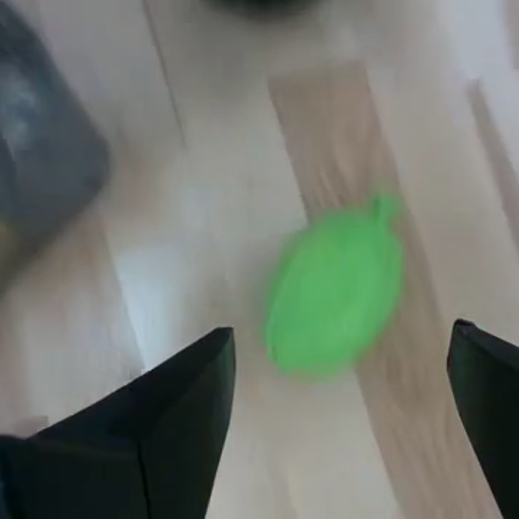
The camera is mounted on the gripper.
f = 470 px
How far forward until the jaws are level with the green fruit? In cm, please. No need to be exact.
5 cm more.

